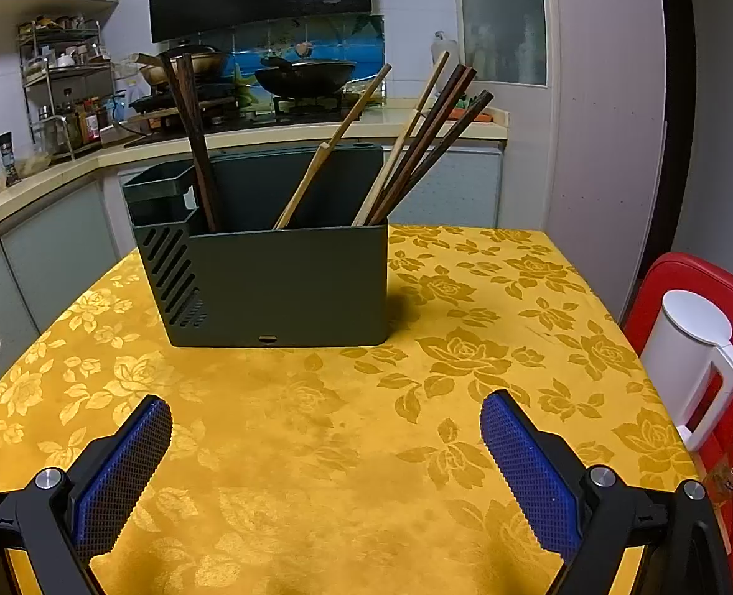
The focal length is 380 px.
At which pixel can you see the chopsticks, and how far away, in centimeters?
(411, 152), 25.7 centimeters

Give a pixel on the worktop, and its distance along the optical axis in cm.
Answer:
[330,444], 25.1 cm

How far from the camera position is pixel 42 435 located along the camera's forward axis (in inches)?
8.79

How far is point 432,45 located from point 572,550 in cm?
152.7

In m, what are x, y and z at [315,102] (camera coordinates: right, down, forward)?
(-0.158, -0.647, 1.152)

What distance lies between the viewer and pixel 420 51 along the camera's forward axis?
1.249m

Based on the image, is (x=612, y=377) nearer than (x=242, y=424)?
No

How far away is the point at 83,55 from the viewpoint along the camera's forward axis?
969 mm

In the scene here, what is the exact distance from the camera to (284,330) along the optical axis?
0.330 meters

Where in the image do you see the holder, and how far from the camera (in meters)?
(279, 282), 0.303 meters

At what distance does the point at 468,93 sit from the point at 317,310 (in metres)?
1.225

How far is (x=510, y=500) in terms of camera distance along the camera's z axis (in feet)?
0.678

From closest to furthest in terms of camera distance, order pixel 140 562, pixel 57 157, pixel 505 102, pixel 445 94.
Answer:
pixel 140 562
pixel 445 94
pixel 505 102
pixel 57 157

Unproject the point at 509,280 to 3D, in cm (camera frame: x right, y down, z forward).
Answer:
(17.2, -1.9, 43.6)

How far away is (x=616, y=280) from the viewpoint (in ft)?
2.685

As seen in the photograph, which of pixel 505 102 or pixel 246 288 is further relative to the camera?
pixel 505 102

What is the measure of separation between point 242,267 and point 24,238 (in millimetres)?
819

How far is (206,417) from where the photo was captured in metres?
0.266

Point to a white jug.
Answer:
[694, 363]

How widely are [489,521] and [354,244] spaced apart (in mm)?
215

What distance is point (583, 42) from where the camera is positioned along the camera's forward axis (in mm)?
539
